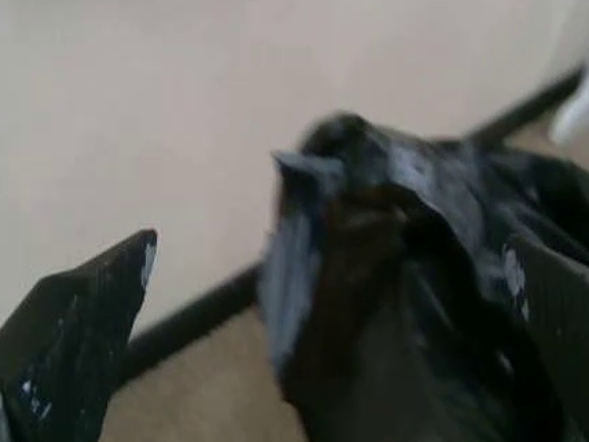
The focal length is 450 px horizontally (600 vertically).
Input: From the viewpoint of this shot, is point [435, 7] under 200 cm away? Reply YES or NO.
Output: YES
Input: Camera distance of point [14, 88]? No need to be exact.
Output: 36 cm
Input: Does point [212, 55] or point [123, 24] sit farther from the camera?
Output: point [212, 55]
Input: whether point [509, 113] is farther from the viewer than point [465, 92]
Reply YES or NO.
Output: YES
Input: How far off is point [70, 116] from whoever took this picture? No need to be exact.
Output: 39 cm
